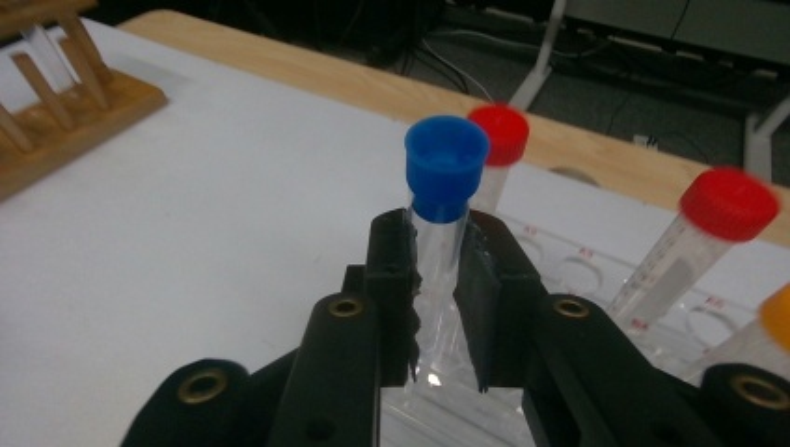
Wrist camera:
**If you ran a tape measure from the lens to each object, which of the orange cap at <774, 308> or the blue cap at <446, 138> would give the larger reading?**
The orange cap

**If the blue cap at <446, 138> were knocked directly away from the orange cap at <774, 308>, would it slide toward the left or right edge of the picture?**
Left

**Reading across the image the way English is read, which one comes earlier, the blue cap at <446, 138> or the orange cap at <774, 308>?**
The blue cap

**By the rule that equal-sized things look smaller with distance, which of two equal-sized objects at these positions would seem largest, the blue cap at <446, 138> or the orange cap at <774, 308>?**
The blue cap

